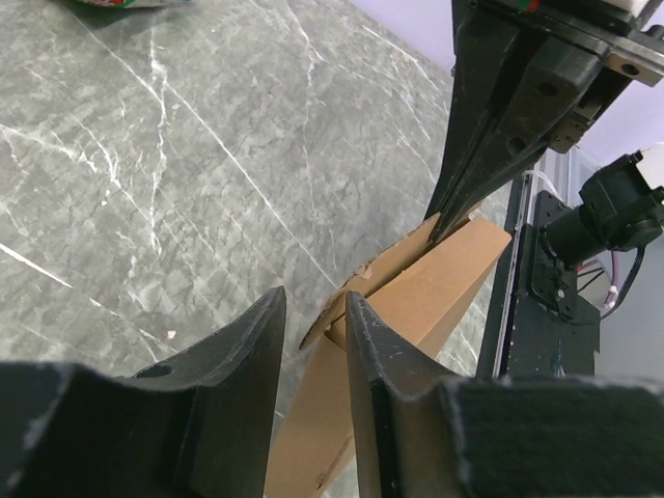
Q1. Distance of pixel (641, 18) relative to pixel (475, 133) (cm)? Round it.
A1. 7 cm or so.

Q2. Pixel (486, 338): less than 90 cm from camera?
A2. yes

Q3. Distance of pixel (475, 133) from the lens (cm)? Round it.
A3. The camera is 18 cm from pixel (475, 133).

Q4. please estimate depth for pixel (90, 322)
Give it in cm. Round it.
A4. Maybe 28 cm.

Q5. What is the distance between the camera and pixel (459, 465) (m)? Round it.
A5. The camera is 0.03 m from pixel (459, 465).

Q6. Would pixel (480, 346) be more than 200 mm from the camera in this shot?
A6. yes

